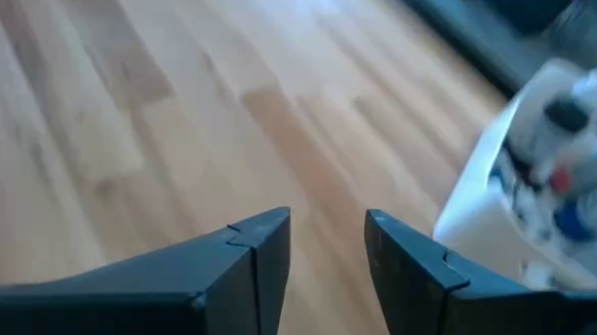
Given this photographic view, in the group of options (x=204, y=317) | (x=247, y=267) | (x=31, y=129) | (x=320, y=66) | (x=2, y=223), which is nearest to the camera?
(x=204, y=317)

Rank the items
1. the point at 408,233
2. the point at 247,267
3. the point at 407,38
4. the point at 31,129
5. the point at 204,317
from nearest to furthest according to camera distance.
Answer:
the point at 204,317 → the point at 247,267 → the point at 408,233 → the point at 31,129 → the point at 407,38

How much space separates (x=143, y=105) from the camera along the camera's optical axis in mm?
252

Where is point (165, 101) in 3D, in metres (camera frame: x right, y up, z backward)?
(-0.103, 0.051, -0.258)

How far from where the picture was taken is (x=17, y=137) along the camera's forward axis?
0.703ft

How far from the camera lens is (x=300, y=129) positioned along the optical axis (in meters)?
0.28

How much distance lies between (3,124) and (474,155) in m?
0.36

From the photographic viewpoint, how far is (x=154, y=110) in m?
0.25

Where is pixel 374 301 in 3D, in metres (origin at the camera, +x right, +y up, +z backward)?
(0.050, -0.088, -0.219)

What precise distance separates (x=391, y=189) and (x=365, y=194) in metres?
0.03

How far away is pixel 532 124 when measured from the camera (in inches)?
10.64

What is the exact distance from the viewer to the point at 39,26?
0.868 feet

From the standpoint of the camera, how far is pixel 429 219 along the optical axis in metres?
0.26

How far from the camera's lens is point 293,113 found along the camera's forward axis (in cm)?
28.6

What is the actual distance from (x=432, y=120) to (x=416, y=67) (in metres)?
0.08

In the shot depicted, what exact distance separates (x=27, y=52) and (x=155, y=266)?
0.28 m

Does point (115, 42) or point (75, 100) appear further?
point (115, 42)

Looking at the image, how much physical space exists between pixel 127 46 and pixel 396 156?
24.7cm

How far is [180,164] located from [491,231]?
204 mm

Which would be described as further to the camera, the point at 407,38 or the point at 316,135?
the point at 407,38

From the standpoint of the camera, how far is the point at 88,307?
0.115ft

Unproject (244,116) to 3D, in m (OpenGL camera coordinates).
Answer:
(-0.044, 0.042, -0.271)

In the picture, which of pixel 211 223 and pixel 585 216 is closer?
pixel 211 223
